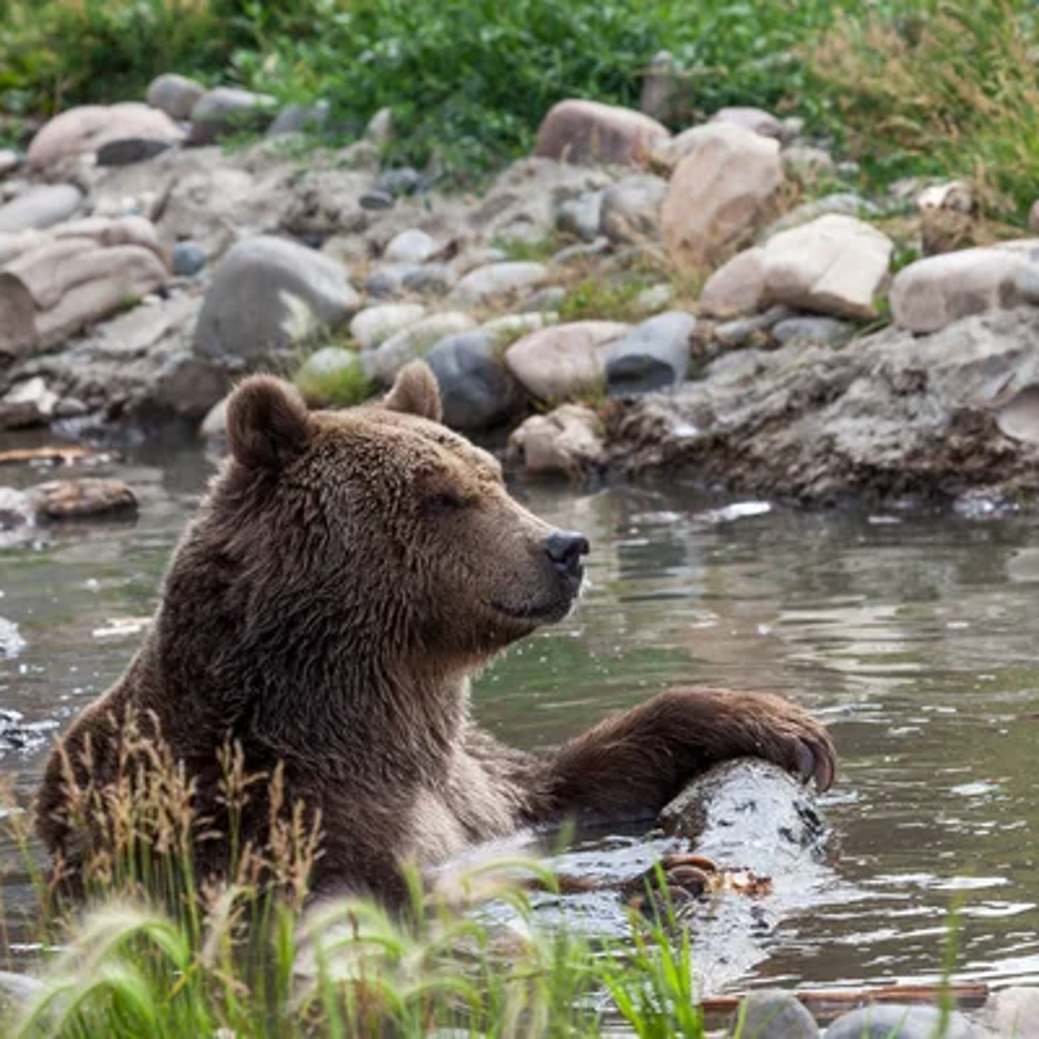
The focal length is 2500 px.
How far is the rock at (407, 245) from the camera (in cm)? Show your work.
Edges: (385, 245), (440, 245)
Real span ~ 37.4 cm
Apparent span = 440 - 385 = 55 px
Depth = focal length * real span / apparent span = 2500 * 37.4 / 55 = 1700.0 cm
